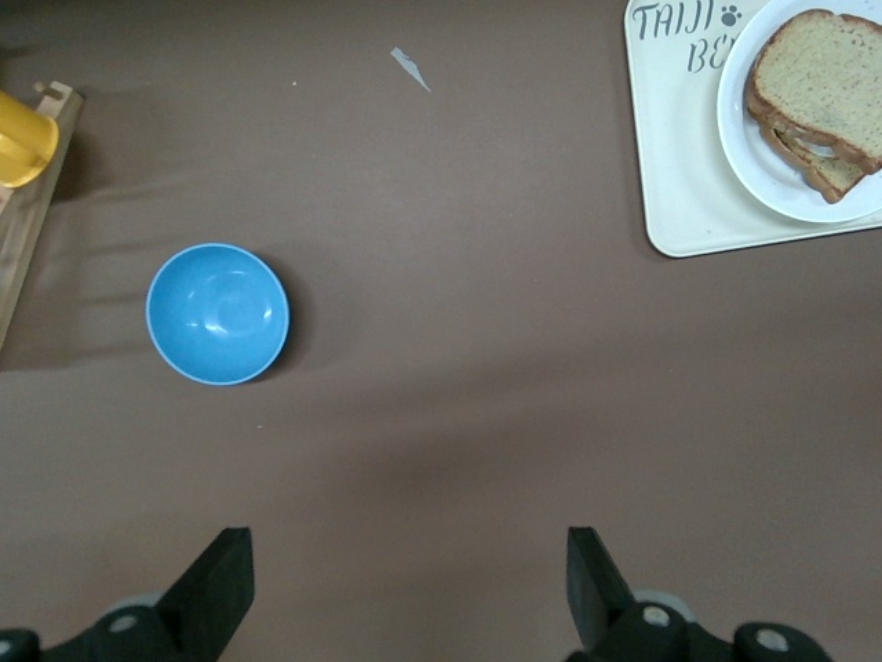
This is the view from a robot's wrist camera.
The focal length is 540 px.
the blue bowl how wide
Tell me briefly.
The estimated width of the blue bowl is 131 millimetres.
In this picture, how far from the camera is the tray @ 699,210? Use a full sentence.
The picture puts the tray @ 699,210 at a depth of 542 millimetres.
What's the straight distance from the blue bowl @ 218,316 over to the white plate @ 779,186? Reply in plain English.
Straight-line distance, the blue bowl @ 218,316 to the white plate @ 779,186: 587 millimetres.
